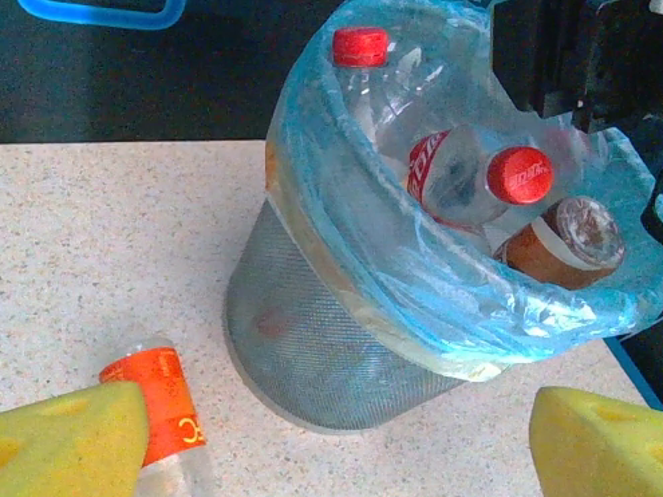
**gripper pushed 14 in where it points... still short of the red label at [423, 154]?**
No

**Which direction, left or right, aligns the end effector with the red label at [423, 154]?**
Right

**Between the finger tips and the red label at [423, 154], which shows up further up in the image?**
The red label at [423, 154]

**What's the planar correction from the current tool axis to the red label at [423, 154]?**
Right: 2.3 in; down: 1.9 in

